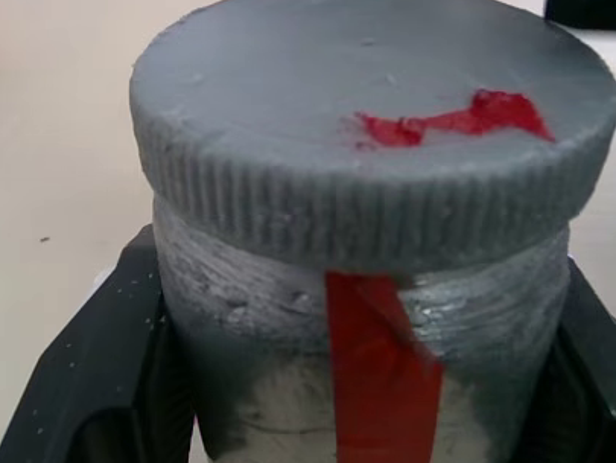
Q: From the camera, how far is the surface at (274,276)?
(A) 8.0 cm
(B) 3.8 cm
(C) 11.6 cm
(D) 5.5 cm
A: D
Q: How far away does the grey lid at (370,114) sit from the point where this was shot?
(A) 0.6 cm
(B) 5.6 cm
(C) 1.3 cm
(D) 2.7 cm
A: B
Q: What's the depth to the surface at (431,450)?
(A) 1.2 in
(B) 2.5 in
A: B
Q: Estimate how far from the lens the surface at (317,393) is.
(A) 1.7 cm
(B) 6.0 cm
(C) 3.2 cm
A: B
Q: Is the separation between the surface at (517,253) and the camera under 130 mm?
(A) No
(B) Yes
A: B
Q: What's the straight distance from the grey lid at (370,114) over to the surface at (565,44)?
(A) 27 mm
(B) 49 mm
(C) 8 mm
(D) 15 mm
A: A
